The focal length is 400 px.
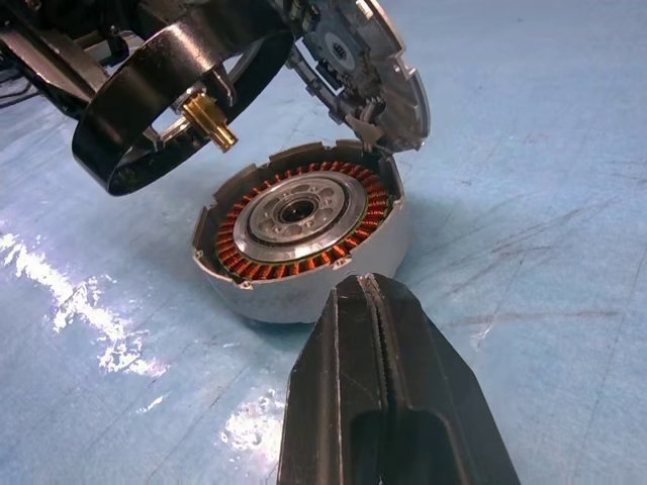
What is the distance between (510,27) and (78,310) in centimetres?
35.8

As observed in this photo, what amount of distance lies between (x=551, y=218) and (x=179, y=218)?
20.5cm

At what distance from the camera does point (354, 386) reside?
0.206 feet

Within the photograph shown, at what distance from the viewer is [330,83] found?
166mm

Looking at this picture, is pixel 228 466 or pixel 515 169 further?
pixel 515 169

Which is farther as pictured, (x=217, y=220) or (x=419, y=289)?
(x=217, y=220)

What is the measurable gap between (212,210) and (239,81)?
62 millimetres

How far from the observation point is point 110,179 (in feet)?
0.473

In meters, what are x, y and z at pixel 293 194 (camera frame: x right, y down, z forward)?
(-0.011, -0.022, 0.183)

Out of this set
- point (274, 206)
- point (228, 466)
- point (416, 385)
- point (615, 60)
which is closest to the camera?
point (416, 385)

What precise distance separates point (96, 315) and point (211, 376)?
89mm

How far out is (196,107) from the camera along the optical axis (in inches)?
5.15

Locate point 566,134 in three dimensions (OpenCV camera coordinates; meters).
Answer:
(0.124, -0.054, 0.198)

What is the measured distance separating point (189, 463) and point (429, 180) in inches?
6.42

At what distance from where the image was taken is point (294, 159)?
0.202 metres

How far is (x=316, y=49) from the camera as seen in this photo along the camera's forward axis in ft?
0.494

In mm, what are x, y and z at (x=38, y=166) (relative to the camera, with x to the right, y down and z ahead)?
(-288, -79, 410)

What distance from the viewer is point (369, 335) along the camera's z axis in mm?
72

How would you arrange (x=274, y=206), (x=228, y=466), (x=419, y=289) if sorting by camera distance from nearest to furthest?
(x=228, y=466) < (x=419, y=289) < (x=274, y=206)

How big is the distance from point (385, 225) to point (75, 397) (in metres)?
0.150

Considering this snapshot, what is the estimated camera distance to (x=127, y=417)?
15.6 centimetres

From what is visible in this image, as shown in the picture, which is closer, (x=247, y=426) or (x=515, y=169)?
(x=247, y=426)

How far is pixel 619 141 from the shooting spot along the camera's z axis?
0.183 meters
